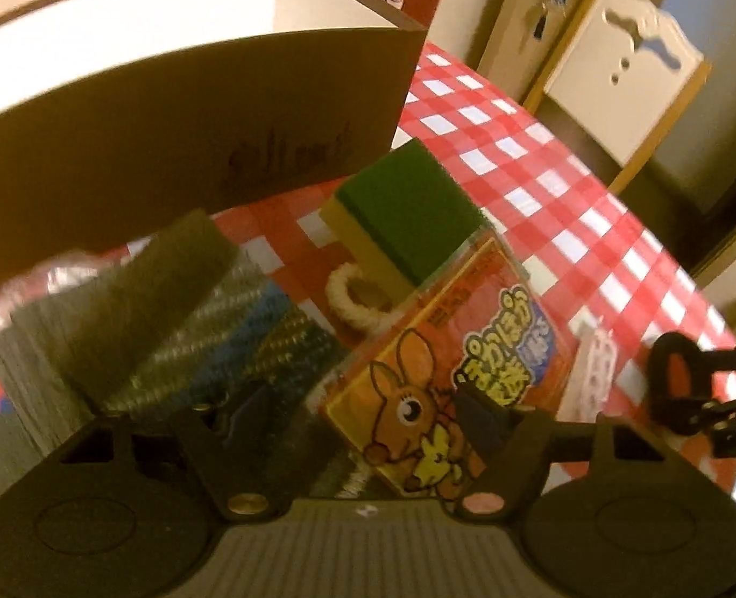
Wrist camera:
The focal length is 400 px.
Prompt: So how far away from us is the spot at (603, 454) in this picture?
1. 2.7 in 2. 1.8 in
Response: 1

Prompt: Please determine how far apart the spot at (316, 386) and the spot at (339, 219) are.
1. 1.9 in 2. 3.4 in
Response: 2

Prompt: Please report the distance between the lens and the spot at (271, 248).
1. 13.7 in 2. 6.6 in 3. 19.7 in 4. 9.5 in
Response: 4

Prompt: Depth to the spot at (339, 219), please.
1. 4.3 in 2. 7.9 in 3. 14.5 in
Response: 2

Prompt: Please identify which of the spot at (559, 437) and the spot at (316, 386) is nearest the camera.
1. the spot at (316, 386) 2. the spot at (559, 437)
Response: 2

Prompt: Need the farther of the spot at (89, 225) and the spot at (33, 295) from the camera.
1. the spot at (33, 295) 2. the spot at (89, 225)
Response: 2

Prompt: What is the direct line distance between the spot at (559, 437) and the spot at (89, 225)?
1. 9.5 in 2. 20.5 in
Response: 1

